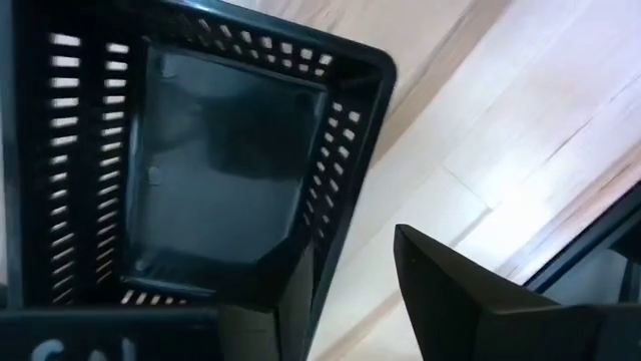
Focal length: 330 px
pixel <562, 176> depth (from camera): 0.178 meters
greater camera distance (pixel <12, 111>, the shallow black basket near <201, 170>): the shallow black basket near <201, 170>
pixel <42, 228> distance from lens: 0.114 meters
